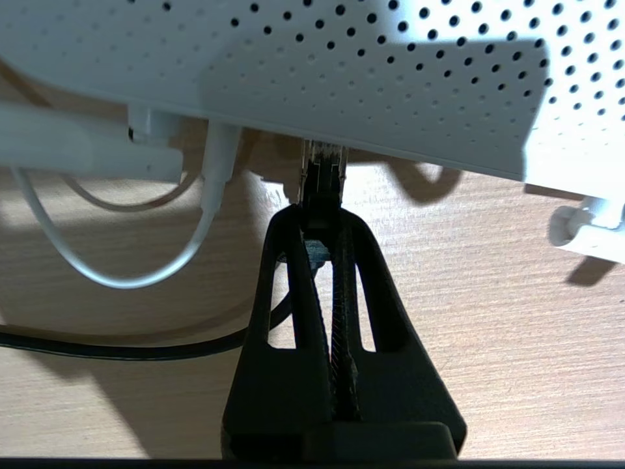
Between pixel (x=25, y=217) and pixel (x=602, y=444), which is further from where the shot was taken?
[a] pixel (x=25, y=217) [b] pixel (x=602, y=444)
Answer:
b
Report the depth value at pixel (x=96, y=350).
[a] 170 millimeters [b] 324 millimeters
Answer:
a
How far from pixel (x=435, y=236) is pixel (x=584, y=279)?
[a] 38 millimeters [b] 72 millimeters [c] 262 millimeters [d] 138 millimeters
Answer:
b
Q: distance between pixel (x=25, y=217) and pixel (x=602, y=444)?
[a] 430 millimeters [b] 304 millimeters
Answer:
b
